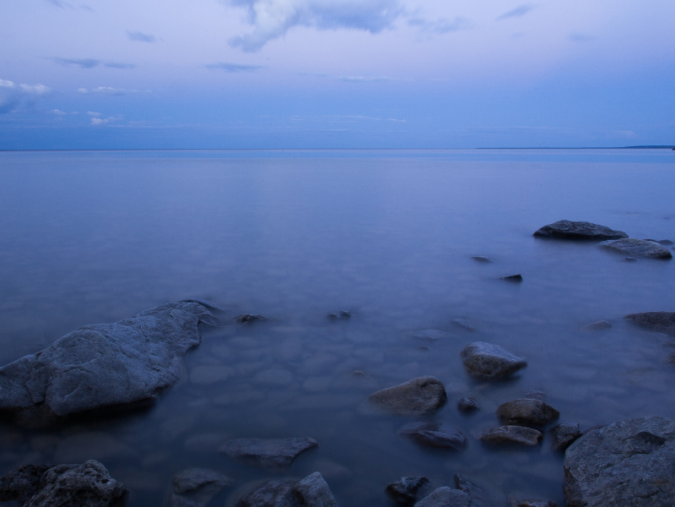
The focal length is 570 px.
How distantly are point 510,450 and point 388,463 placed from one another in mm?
803

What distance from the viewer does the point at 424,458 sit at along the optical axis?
3.77 m

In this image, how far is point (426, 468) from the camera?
12.0 ft

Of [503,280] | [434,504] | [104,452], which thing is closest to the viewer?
[434,504]

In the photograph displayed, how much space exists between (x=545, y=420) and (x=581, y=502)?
3.48 feet

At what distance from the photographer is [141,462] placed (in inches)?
139

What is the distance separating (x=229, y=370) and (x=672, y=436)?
3189 millimetres

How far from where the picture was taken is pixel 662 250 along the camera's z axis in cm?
1035

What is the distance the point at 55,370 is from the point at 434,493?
2795 mm

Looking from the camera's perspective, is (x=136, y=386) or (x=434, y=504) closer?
(x=434, y=504)

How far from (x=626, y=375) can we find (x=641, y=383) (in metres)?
0.16

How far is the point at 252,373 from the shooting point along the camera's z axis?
4900mm

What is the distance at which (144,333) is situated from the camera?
5109 mm

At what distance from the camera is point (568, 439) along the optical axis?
3910mm

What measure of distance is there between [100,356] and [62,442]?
2.51ft

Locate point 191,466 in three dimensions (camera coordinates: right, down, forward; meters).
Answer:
(-0.94, 1.36, 3.56)

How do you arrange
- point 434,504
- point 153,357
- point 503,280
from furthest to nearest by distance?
point 503,280 > point 153,357 > point 434,504

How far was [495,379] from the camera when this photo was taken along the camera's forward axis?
4937mm

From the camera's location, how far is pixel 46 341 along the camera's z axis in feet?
17.7

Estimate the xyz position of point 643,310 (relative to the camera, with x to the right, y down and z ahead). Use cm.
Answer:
(353, 67, 714)

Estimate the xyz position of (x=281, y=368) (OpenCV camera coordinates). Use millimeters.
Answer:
(-506, 1017, 5014)

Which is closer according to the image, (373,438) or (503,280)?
(373,438)

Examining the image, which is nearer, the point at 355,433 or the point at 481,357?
the point at 355,433
